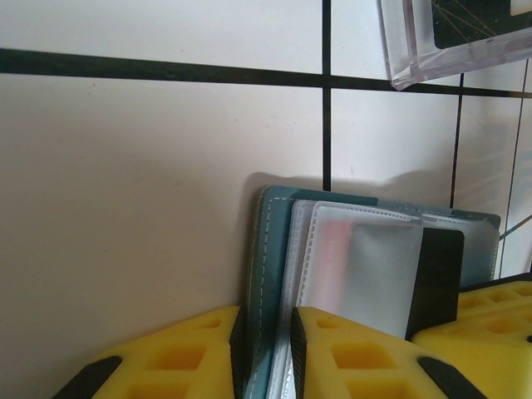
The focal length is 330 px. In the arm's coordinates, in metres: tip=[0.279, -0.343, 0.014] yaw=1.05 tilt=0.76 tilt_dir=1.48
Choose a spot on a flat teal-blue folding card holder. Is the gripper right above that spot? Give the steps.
Flat teal-blue folding card holder: pixel (270, 233)
Going straight down, the gripper lands at: (269, 321)
Offset right in the picture ≈ -0.002 m
Offset up in the picture ≈ 0.027 m
Picture right, in the arm's axes = (cos(yaw), sin(yaw)) = (cos(1.05), sin(1.05)) = (0.498, 0.867)
Picture up, in the arm's axes = (-sin(yaw), cos(yaw)) = (-0.867, 0.498)
Move = offset right × picture right + offset up × picture up = -0.002 × (0.498, 0.867) + 0.027 × (-0.867, 0.498) = (-0.024, 0.012) m
Target = tip + move = (0.279, -0.343) + (-0.024, 0.012) = (0.255, -0.331) m
Distance to move = √((-0.024)² + 0.012²) = 0.027 m
Lined up (within 0.02 m)? 0.027 ≥ 0.02, so no
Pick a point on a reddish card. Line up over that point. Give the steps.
Reddish card: pixel (332, 267)
Going straight down, the gripper lands at: (269, 321)
Offset right in the picture ≈ 0.018 m
Offset up in the picture ≈ 0.014 m
Picture right, in the arm's axes = (cos(yaw), sin(yaw)) = (cos(1.05), sin(1.05)) = (0.498, 0.867)
Picture up, in the arm's axes = (-sin(yaw), cos(yaw)) = (-0.867, 0.498)
Move = offset right × picture right + offset up × picture up = 0.018 × (0.498, 0.867) + 0.014 × (-0.867, 0.498) = (-0.003, 0.023) m
Target = tip + move = (0.279, -0.343) + (-0.003, 0.023) = (0.276, -0.320) m
Distance to move = √((-0.003)² + 0.023²) = 0.023 m
Already lined up (within 0.02 m)? 0.023 ≥ 0.02, so no
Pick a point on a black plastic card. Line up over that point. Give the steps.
Black plastic card: pixel (440, 275)
Going straight down, the gripper lands at: (269, 321)
Offset right in the picture ≈ 0.068 m
Offset up in the picture ≈ 0.001 m
Picture right, in the arm's axes = (cos(yaw), sin(yaw)) = (cos(1.05), sin(1.05)) = (0.498, 0.867)
Picture up, in the arm's axes = (-sin(yaw), cos(yaw)) = (-0.867, 0.498)
Move = offset right × picture right + offset up × picture up = 0.068 × (0.498, 0.867) + 0.001 × (-0.867, 0.498) = (0.033, 0.059) m
Target = tip + move = (0.279, -0.343) + (0.033, 0.059) = (0.312, -0.284) m
Distance to move = √(0.033² + 0.059²) = 0.068 m
Already lined up (within 0.02 m)? 0.068 ≥ 0.02, so no
